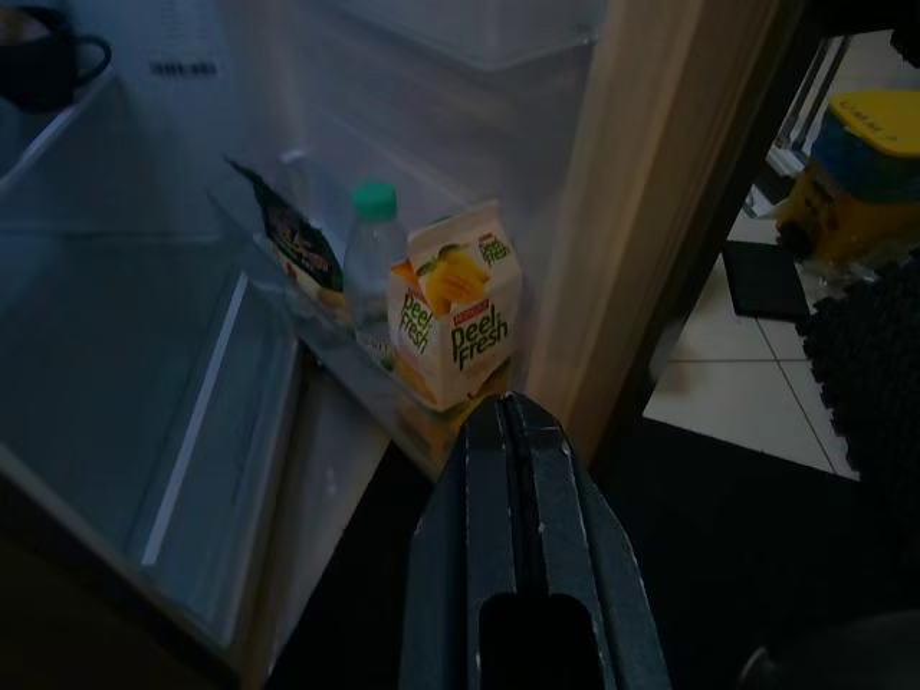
Would you mind estimating how wide the juice carton at (454, 291) is? Tell me briefly.
Just about 8.0 centimetres.

How far is the juice carton at (454, 291) from me, looking through this camera? Tell me briefly.
I'd say 32.4 centimetres.

